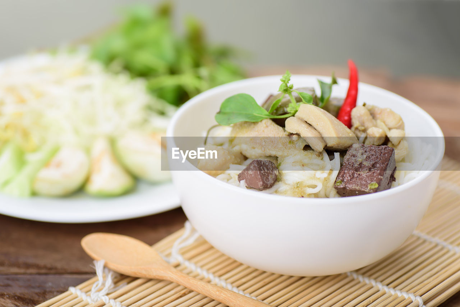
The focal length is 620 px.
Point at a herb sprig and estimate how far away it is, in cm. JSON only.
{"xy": [256, 111], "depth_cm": 34.3}
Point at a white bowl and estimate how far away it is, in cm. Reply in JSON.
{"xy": [302, 218], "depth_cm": 29.9}
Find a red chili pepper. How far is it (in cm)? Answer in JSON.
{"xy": [349, 96], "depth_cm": 36.5}
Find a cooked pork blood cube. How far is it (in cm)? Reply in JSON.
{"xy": [366, 170], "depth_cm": 30.8}
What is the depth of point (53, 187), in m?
0.447
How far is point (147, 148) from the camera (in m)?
0.488
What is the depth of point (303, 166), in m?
0.330
